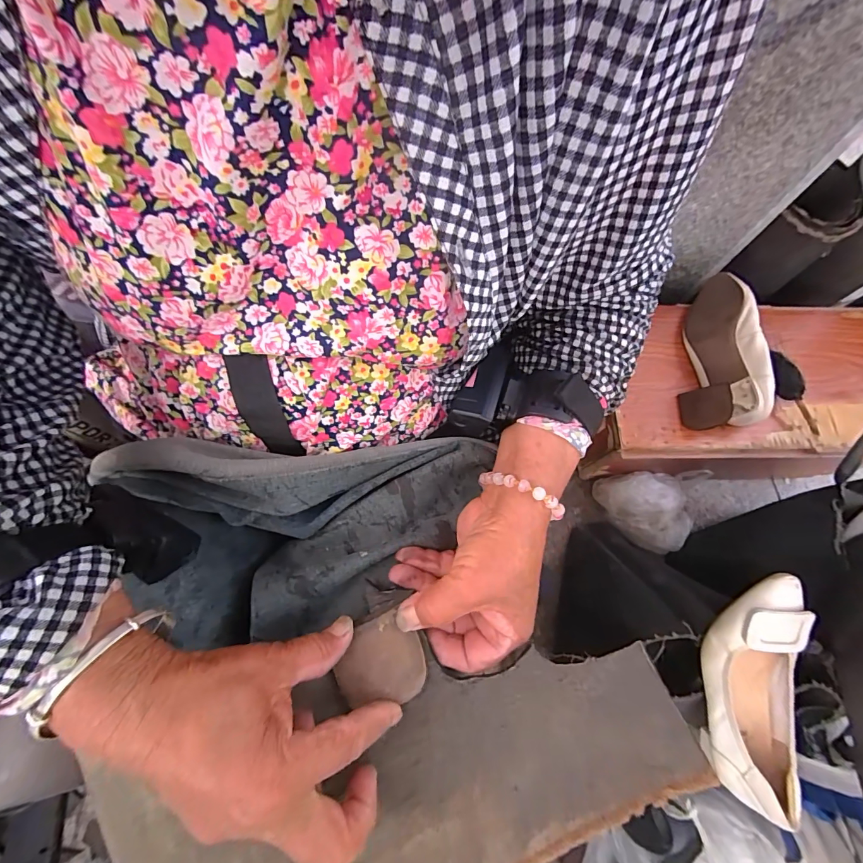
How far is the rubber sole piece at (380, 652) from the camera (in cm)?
24.6
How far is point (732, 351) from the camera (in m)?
0.55
